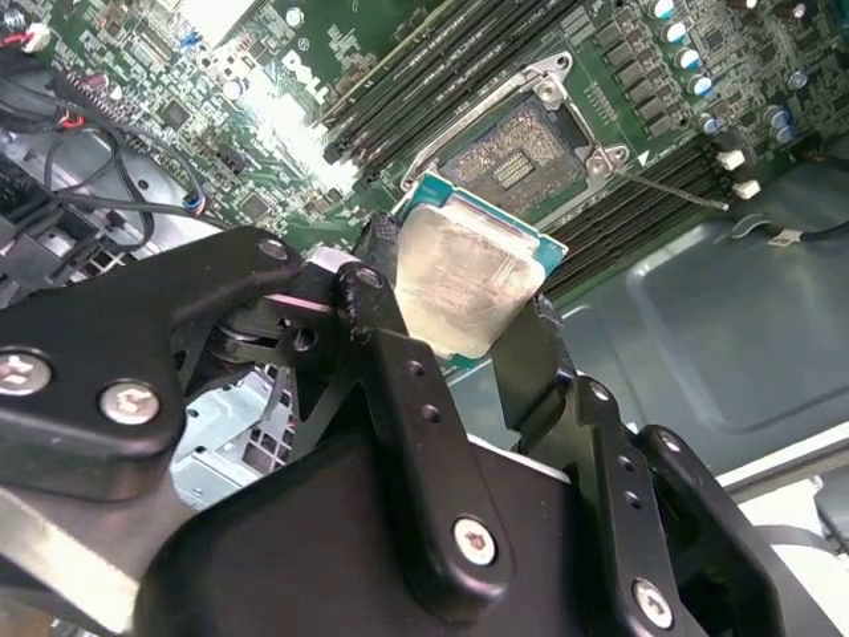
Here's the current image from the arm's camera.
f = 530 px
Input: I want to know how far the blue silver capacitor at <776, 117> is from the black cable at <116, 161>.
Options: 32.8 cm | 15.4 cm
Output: 32.8 cm
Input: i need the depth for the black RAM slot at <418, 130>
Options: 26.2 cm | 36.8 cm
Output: 26.2 cm
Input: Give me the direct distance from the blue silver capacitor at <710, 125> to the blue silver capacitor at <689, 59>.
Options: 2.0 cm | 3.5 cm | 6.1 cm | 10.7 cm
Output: 3.5 cm
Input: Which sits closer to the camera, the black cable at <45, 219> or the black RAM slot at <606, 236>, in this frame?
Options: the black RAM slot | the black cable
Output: the black cable
